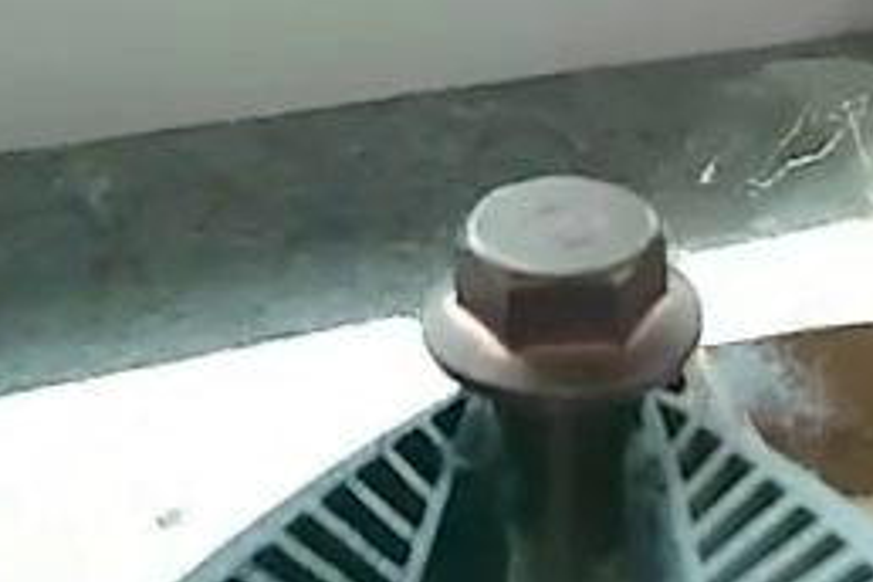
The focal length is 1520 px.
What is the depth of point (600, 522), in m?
0.12
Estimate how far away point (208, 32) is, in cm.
51.2
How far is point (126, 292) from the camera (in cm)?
45.7
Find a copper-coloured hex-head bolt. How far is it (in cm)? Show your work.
Position in the image: (566, 302)
Endpoints: (448, 287), (688, 287)
Span in pixels = 688 - 448 = 240 px
Real span ~ 1.9 cm
Depth = focal length * real span / span in pixels = 1520 * 1.9 / 240 = 12.0 cm
